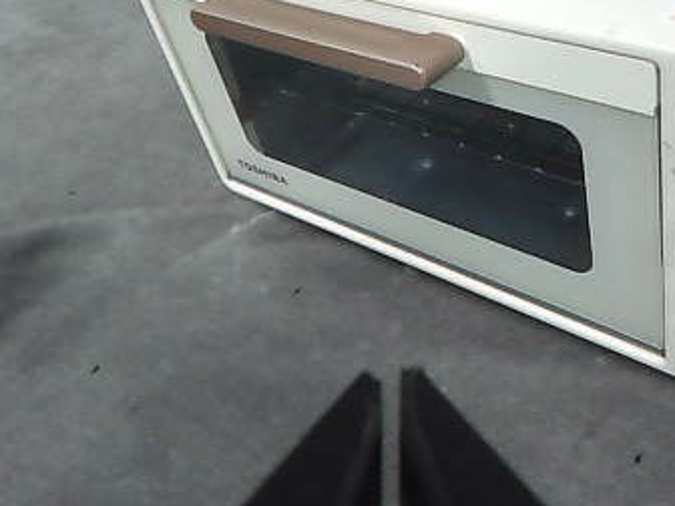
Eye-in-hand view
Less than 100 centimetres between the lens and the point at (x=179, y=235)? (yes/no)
yes
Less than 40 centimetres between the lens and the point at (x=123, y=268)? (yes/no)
no
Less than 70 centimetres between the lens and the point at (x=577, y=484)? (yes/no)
yes
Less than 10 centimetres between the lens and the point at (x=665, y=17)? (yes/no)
no
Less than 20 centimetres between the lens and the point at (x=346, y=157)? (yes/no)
no
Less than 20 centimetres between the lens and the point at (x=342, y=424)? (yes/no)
yes
